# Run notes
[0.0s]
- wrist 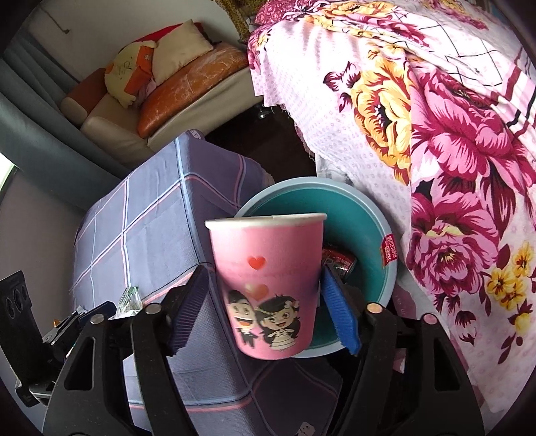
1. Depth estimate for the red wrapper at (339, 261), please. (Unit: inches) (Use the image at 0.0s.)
15.9 in or so.
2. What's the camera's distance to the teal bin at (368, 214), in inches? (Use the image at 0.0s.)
The depth is 9.5 in.
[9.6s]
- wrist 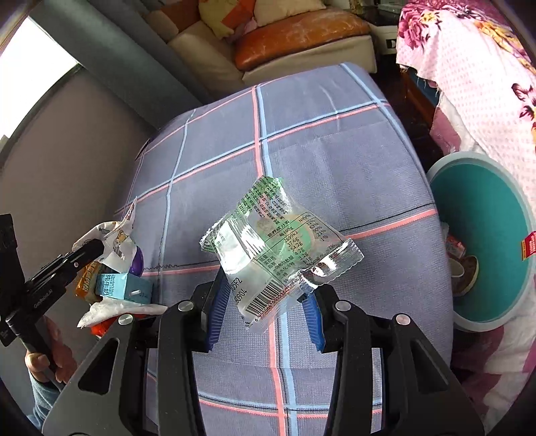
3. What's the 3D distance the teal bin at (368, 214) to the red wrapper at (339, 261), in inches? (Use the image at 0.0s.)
~7.5 in
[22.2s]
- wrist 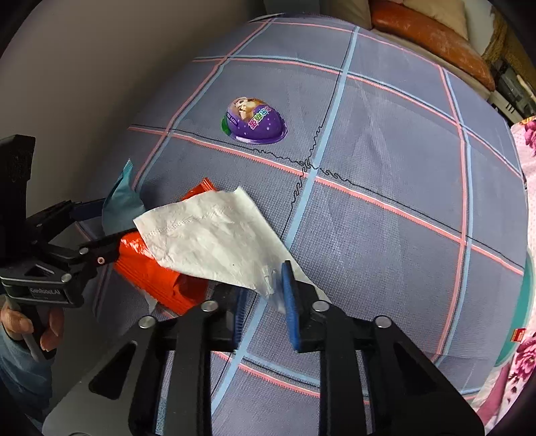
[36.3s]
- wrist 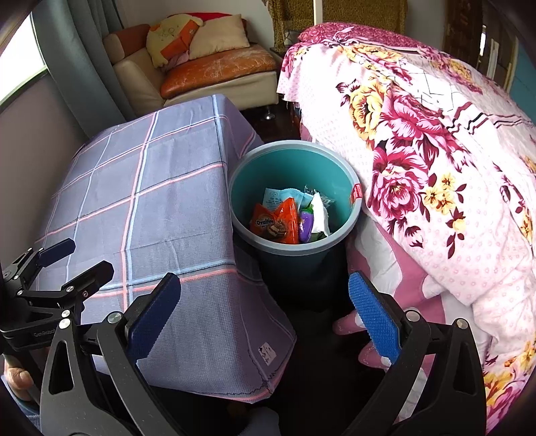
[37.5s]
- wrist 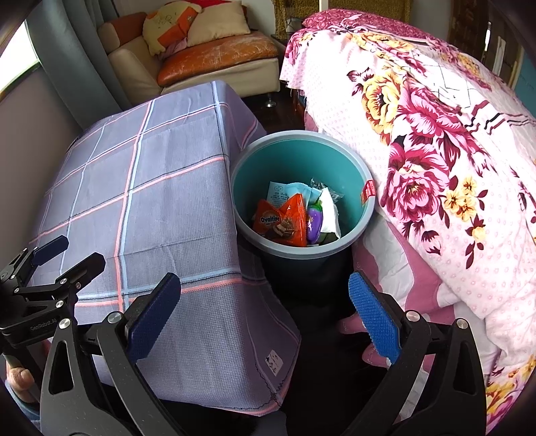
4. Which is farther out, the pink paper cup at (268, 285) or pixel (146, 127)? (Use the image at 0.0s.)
The farther one is pixel (146, 127).
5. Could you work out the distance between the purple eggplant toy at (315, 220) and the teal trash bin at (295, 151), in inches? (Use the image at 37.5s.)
Roughly 5.8 in in a straight line.
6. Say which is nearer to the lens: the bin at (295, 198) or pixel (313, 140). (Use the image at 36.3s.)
The bin at (295, 198) is nearer the lens.
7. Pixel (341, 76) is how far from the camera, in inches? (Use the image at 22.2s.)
It's roughly 7.6 in from the lens.
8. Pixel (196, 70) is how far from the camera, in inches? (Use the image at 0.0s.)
Depth: 31.5 in.
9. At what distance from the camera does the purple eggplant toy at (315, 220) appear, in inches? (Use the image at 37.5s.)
It's 12.6 in away.
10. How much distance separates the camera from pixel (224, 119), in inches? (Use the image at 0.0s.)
It's about 37.0 in away.
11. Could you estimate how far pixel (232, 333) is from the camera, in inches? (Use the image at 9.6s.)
7.0 in from the camera.
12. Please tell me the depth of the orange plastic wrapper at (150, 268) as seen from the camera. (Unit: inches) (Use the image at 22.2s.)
Maybe 4.5 in.
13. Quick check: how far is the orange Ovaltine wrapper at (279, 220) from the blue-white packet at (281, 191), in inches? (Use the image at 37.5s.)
Straight line: 2.5 in.
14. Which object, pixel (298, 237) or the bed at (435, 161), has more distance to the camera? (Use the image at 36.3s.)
That would be pixel (298, 237).
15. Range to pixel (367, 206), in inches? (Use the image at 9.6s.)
Around 6.7 in.
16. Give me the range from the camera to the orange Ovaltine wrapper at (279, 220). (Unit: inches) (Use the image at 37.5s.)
Looks like 13.2 in.
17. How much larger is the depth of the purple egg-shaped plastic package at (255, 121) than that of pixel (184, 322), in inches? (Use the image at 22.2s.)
The gap is 4.1 in.
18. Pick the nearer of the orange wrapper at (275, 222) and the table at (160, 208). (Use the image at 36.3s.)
The table.
